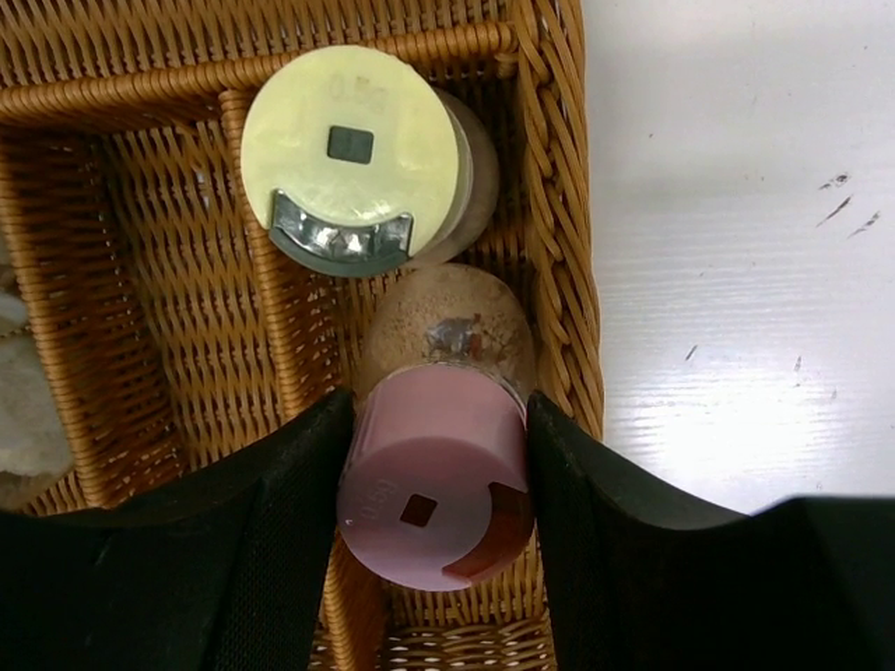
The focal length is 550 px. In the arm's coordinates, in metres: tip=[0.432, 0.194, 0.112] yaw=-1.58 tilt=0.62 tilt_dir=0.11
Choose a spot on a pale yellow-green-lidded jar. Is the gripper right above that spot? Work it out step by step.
Pale yellow-green-lidded jar: at (350, 154)
Where the gripper would land: (438, 402)
Offset right in the picture: about -0.015 m
Offset up in the picture: about 0.063 m
Picture right, in the arm's axes = (cos(yaw), sin(yaw)) = (cos(-1.58), sin(-1.58)) = (-0.009, -1.000)
Picture up, in the arm's axes = (-sin(yaw), cos(yaw)) = (1.000, -0.009)
Move = offset right * picture right + offset up * picture up = -0.015 * (-0.009, -1.000) + 0.063 * (1.000, -0.009) = (0.063, 0.014) m
New position = tip + move = (0.432, 0.194) + (0.063, 0.014) = (0.495, 0.208) m
Distance to move = sqrt(0.063^2 + 0.014^2) = 0.065 m
Lined up (within 0.02 m)? 0.065 >= 0.02, so no
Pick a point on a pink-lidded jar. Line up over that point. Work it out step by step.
Pink-lidded jar: at (434, 489)
Where the gripper would land: (438, 402)
Offset right in the picture: about 0.004 m
Offset up in the picture: about -0.007 m
Picture right, in the arm's axes = (cos(yaw), sin(yaw)) = (cos(-1.58), sin(-1.58)) = (-0.009, -1.000)
Picture up, in the arm's axes = (-sin(yaw), cos(yaw)) = (1.000, -0.009)
Move = offset right * picture right + offset up * picture up = 0.004 * (-0.009, -1.000) + (-0.007) * (1.000, -0.009) = (-0.007, -0.004) m
New position = tip + move = (0.432, 0.194) + (-0.007, -0.004) = (0.425, 0.190) m
Distance to move = sqrt((-0.007)^2 + (-0.004)^2) = 0.008 m
Lined up to begin with (within 0.02 m)? 0.008 < 0.02, so yes
